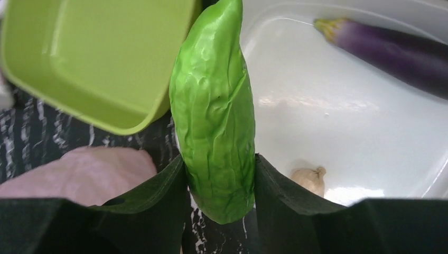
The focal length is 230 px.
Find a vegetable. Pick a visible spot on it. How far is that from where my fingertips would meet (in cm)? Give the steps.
Where the fingertips would meet: pixel (221, 158), depth ~ 14.9 cm
Vegetable: pixel (210, 92), depth ~ 9.7 cm
Forward = object depth - fingertip depth = 9.7 - 14.9 = -5.2 cm
Right of the fingertips ~ -0.4 cm
Down from the fingertips ~ -3.5 cm
Straight-line distance = sqrt(forward**2 + right**2 + down**2) = sqrt((-5.2)**2 + (-0.4)**2 + (-3.5)**2) = 6.3 cm
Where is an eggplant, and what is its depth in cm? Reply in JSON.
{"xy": [406, 55], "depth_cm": 25.8}
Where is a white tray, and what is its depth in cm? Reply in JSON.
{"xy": [346, 121], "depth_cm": 31.7}
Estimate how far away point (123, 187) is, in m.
0.274
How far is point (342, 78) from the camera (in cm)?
31.6
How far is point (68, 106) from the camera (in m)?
0.376
